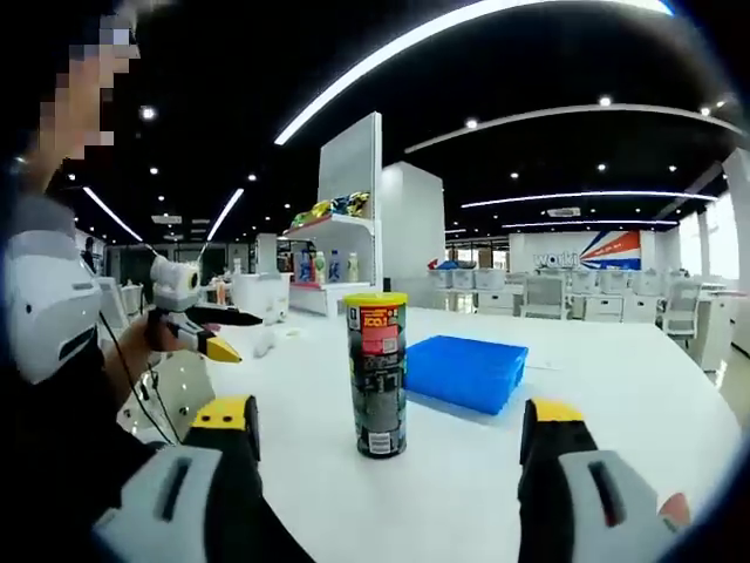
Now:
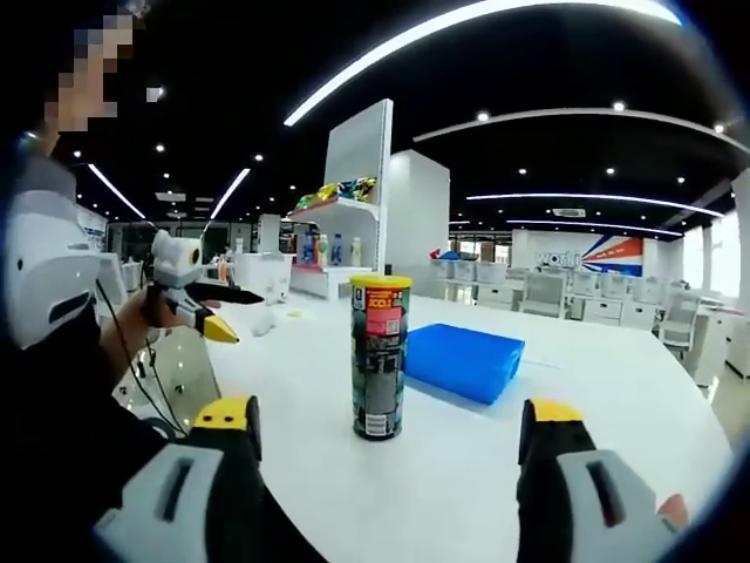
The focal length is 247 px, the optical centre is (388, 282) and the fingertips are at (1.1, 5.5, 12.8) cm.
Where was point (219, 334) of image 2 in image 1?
[222, 355]
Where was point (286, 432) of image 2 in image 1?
[289, 452]
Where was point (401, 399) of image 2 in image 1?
[403, 416]
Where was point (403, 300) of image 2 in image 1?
[399, 318]
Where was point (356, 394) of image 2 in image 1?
[358, 414]
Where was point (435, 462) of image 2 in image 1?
[441, 477]
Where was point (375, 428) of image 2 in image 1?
[379, 446]
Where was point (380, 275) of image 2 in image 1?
[377, 291]
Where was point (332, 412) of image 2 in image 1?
[334, 431]
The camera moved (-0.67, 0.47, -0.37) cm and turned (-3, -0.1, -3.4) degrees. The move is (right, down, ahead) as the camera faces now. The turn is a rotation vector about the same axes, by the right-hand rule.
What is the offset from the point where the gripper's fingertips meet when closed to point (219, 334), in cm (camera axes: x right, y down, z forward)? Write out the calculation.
Same point in image 1: (222, 355)
Lens distortion: too large to triangulate
Estimated depth ≈ 24.8 cm
Right of the camera ≈ -20.8 cm
Down from the camera ≈ 6.5 cm
From the fingertips = (right, down, depth) − fingertips = (-20.8, 6.5, 24.8) − (1.1, 5.5, 12.8) = (-21.9, 1.0, 12.0) cm
If I closed now, would that point be between the fingertips? no
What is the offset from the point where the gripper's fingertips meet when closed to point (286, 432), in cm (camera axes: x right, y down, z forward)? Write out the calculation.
Same point in image 1: (289, 452)
Lens distortion: too large to triangulate
Estimated depth ≈ 26.7 cm
Right of the camera ≈ -13.7 cm
Down from the camera ≈ 20.2 cm
From the fingertips = (right, down, depth) − fingertips = (-13.7, 20.2, 26.7) − (1.1, 5.5, 12.8) = (-14.8, 14.7, 13.9) cm
If I closed now, would that point be between the fingertips? no
